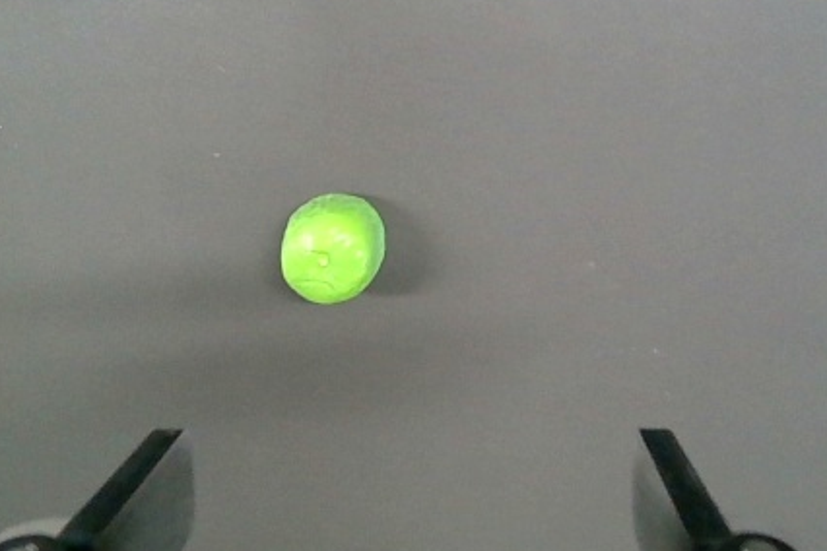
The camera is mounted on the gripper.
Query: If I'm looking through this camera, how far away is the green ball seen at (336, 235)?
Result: 50.0 cm
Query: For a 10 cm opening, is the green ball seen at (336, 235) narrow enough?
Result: yes
